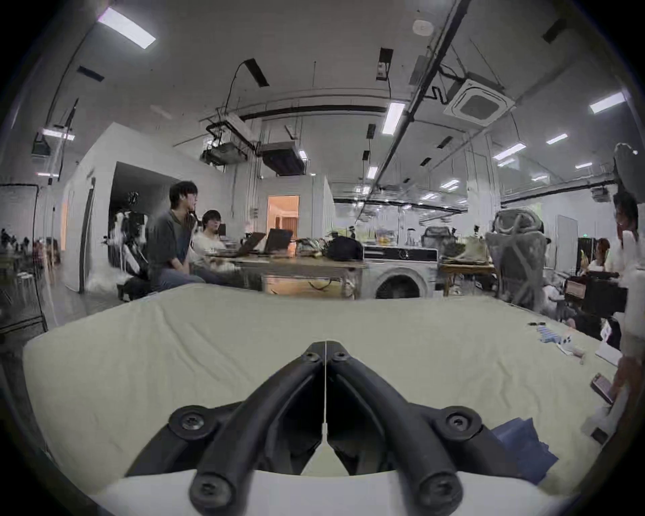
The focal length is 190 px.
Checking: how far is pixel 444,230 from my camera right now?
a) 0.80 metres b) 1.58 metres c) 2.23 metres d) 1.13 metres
c

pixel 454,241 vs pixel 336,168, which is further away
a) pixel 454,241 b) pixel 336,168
b

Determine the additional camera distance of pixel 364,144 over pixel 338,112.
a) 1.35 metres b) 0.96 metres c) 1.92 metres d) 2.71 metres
c

